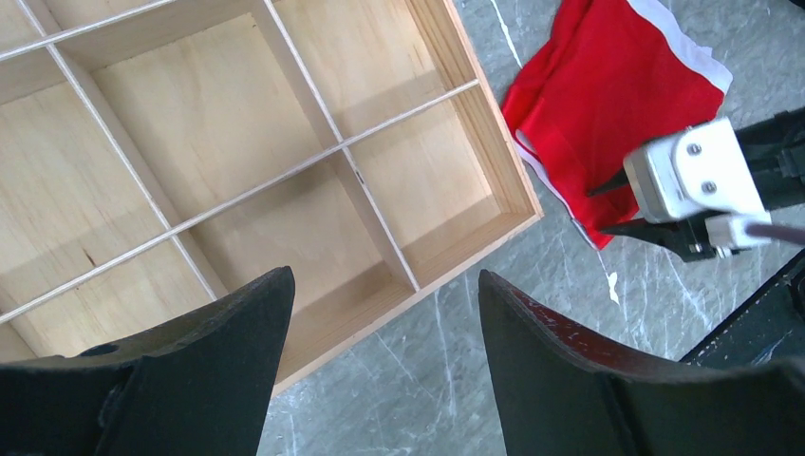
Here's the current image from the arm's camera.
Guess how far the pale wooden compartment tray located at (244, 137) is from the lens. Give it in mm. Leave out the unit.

276

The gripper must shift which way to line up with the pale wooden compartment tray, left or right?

left

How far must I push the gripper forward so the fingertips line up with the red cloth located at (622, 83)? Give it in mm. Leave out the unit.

266

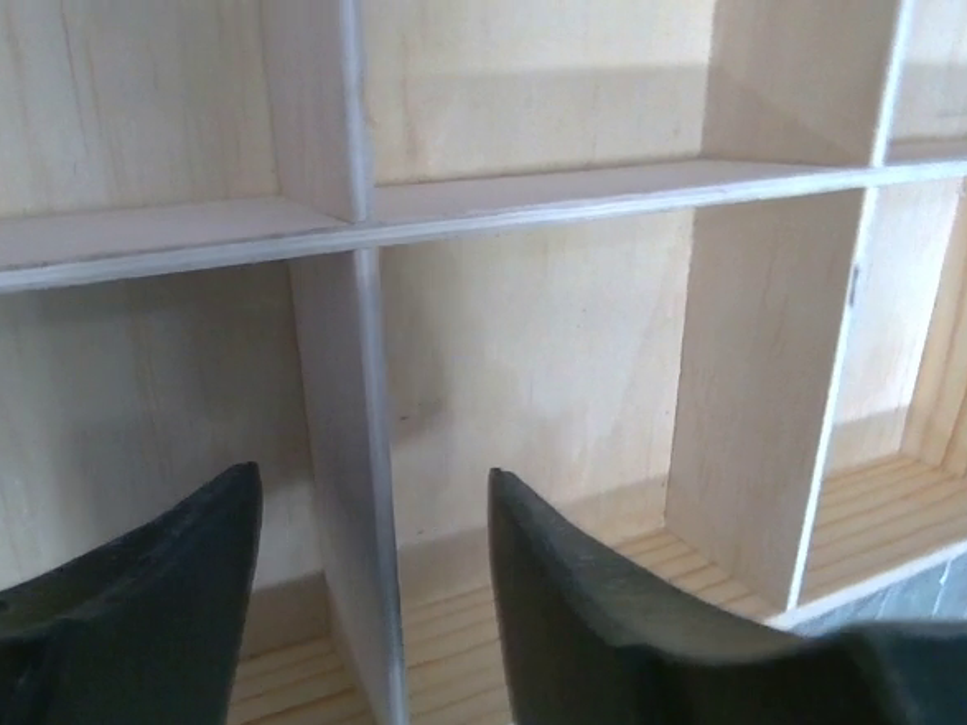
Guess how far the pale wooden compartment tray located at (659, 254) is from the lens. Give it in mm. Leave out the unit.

184

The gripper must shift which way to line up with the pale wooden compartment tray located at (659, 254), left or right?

right

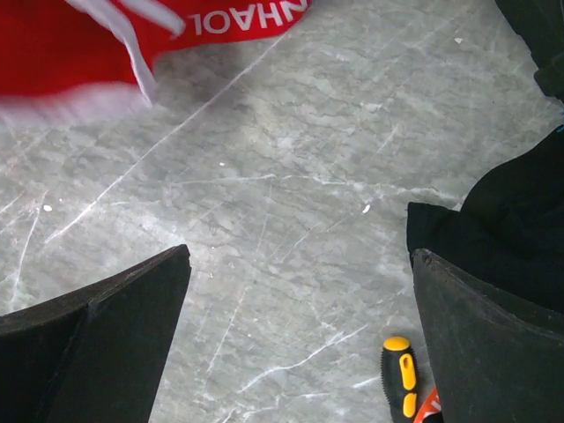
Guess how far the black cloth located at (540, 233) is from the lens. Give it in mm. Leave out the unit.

237

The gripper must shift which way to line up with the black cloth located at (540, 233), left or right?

right

